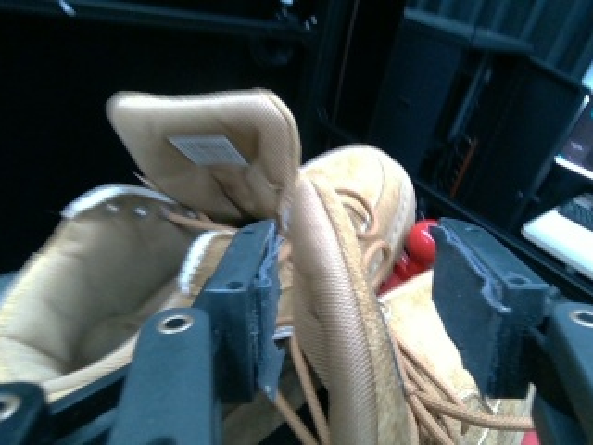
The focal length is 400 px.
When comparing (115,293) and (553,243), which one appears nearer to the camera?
(115,293)

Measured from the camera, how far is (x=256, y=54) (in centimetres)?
144.4

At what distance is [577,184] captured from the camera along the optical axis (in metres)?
1.426

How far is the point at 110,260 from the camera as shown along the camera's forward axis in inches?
8.07

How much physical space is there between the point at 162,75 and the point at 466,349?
1409 mm

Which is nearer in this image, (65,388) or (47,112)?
(65,388)

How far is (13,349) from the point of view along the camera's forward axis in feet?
0.538

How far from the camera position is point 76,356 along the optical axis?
0.642ft

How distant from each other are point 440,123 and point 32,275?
1.705 metres

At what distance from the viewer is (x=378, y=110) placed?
1.763 m

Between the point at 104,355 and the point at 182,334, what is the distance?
0.179 m

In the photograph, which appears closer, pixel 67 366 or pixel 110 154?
pixel 67 366

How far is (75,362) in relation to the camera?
0.636ft

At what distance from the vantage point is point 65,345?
187mm

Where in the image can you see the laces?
(423,390)

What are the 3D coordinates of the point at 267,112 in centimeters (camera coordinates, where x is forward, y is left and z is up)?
(15.7, 1.1, 4.3)

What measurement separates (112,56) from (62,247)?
1.204m

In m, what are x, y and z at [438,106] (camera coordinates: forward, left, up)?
(1.566, -0.566, 0.461)
